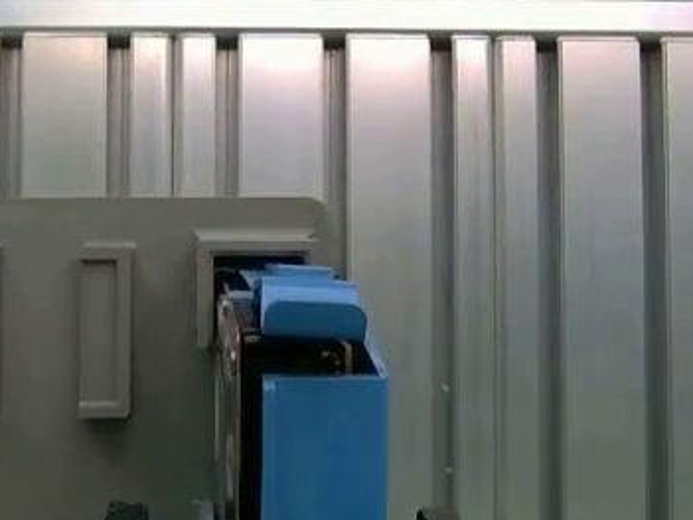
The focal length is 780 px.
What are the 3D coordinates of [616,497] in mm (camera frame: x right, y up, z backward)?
(98, -86, -311)

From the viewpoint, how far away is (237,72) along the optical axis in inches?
11.15

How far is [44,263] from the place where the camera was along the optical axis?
26.3 centimetres

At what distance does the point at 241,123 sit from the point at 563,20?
126 mm

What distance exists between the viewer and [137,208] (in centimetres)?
26.9

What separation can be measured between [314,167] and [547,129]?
3.52 inches

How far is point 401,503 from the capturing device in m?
0.296

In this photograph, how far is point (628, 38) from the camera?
11.98 inches

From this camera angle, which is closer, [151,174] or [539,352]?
[151,174]

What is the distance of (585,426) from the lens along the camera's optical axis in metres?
0.308

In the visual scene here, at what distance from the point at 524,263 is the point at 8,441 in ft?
0.645

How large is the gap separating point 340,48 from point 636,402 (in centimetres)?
17.1

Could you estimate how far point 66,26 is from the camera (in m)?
0.269

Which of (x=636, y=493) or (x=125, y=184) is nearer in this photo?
(x=125, y=184)

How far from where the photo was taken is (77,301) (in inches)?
10.45

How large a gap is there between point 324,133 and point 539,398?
0.126 m

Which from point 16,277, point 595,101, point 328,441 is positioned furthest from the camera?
point 595,101

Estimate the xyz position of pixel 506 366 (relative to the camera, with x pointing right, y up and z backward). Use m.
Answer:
(0.058, -0.039, -0.302)

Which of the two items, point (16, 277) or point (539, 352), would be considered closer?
point (16, 277)

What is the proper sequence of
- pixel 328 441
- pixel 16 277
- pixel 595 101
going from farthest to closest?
pixel 595 101 > pixel 16 277 > pixel 328 441

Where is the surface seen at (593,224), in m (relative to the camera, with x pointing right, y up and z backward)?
(0.090, 0.014, -0.305)

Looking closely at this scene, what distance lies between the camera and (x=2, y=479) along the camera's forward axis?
26.6 cm

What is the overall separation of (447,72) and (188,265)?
0.120m
